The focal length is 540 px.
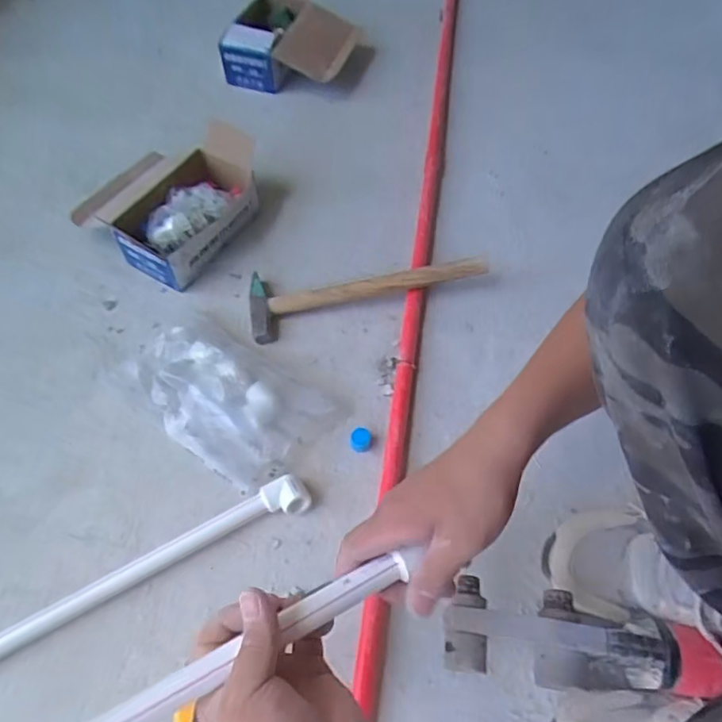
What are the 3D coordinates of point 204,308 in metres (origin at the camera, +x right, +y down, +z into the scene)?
(-0.204, -0.069, 0.706)

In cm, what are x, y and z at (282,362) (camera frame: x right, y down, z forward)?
(-9.4, 0.2, 65.0)

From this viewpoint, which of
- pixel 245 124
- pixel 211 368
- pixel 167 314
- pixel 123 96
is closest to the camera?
pixel 211 368

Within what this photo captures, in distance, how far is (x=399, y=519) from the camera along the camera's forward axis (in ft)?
1.183

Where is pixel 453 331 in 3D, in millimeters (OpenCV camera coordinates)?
(119, -38, 698)

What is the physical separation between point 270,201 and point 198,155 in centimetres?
12.1

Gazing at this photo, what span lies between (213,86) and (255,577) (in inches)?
34.60

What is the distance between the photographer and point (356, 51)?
102.3 cm

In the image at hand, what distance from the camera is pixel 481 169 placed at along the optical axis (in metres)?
0.873

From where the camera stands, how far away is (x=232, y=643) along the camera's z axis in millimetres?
347

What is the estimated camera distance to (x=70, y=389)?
0.654m

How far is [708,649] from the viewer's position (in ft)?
1.447

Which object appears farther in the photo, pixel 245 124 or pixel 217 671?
pixel 245 124

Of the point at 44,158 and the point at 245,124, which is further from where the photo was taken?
the point at 245,124

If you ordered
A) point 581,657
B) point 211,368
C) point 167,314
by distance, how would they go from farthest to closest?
point 167,314 > point 211,368 > point 581,657

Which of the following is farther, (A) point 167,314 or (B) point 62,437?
(A) point 167,314

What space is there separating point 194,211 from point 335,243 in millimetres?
239

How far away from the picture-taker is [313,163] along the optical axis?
111.5 centimetres

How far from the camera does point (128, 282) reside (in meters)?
0.745

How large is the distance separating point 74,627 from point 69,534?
93 mm

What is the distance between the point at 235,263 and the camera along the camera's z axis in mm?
764

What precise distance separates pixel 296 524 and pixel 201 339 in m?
0.243

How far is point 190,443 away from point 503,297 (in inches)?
17.32
